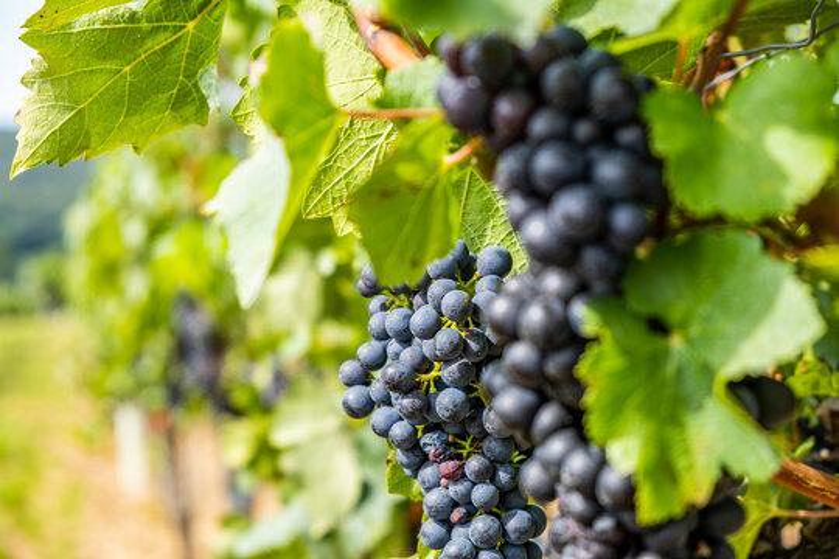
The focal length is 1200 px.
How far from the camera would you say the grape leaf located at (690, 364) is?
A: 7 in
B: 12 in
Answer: B
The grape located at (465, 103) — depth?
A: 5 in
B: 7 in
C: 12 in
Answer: C
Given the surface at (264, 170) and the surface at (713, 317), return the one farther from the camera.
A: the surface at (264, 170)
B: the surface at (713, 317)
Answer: A
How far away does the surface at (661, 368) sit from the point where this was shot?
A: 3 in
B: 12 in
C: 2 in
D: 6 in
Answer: B
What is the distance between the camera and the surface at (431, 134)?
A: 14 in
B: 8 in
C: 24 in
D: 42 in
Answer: A
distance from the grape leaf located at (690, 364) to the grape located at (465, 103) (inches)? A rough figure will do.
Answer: 3 in.
